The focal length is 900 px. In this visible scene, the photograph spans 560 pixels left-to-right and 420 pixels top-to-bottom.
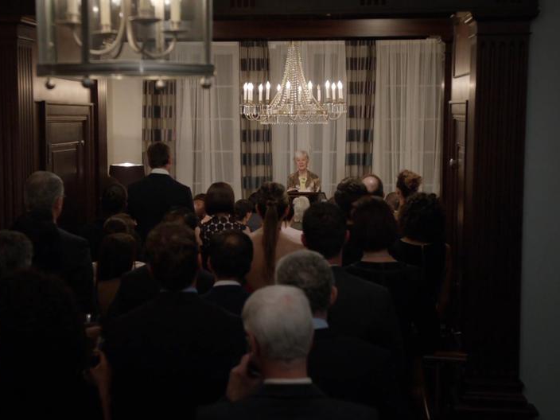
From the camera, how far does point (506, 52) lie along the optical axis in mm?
4883

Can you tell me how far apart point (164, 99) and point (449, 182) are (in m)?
5.04

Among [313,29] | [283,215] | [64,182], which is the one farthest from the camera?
[313,29]

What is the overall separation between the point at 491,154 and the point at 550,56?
614 mm

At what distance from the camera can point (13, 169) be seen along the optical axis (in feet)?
16.9

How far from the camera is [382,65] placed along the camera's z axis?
10801 mm

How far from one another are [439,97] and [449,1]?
597cm

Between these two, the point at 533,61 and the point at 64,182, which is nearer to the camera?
the point at 533,61

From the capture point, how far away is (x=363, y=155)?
36.1 ft

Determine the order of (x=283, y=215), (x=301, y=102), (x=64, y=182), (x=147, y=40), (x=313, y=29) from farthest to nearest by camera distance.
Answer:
1. (x=301, y=102)
2. (x=313, y=29)
3. (x=64, y=182)
4. (x=283, y=215)
5. (x=147, y=40)

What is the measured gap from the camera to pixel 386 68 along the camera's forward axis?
10.8m

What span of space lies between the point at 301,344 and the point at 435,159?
29.3 ft

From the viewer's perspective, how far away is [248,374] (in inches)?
96.4

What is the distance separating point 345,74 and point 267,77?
94 centimetres

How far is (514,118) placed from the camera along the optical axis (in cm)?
491

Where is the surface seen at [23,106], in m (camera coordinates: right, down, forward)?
(-1.48, -0.60, 5.15)

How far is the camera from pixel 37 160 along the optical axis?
17.7ft

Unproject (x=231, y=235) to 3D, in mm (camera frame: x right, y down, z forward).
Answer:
(-186, 95, 3410)

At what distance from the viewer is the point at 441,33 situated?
6995mm

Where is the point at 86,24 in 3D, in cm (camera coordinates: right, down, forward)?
(-56, -54, 257)

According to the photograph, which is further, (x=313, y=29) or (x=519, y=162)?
(x=313, y=29)

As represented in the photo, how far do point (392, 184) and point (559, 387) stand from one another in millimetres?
6076

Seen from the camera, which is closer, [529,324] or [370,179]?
[529,324]
